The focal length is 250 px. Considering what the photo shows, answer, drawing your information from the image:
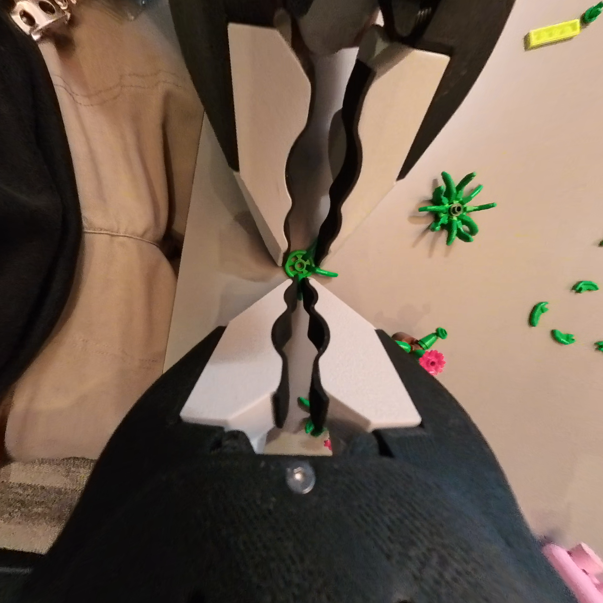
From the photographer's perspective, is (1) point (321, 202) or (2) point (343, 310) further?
(1) point (321, 202)

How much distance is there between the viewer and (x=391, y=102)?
3.40 inches

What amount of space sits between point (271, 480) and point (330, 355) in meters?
0.04

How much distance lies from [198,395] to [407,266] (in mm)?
148

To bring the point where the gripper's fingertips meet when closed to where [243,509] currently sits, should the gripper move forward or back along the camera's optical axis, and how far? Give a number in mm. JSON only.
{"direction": "back", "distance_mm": 107}

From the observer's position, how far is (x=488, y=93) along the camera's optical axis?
15.6 cm

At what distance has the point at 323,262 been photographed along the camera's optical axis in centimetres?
15.1

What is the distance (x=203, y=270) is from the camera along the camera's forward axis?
0.506 feet

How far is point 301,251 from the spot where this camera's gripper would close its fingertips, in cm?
1.6

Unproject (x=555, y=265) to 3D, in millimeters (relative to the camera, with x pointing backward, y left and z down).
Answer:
(-180, -181, -26)

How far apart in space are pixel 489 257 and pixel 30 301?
0.926 feet

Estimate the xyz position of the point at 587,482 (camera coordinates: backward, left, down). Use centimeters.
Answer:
(-21.6, -24.4, 15.4)

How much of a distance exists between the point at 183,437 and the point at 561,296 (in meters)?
0.25

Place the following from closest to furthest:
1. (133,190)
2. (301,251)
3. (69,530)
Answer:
(69,530) < (301,251) < (133,190)

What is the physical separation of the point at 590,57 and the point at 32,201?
1.097 ft

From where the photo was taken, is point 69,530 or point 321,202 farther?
point 321,202

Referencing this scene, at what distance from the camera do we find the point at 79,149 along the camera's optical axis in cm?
16.0

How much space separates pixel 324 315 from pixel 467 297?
0.431 feet

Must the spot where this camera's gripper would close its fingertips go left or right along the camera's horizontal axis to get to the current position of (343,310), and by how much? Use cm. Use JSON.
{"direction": "right", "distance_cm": 1.7}

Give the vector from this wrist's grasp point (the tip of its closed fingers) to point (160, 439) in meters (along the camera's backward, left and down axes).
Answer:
(0.093, 0.033, 0.047)

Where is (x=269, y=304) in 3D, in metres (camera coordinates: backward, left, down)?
(-0.107, 0.013, 0.001)

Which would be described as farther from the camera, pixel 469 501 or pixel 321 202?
pixel 321 202

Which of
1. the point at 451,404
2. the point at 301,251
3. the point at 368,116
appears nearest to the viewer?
the point at 451,404

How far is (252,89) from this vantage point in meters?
0.08

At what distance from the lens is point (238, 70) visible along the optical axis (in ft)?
0.25

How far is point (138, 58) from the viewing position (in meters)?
0.16

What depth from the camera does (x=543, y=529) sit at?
0.717ft
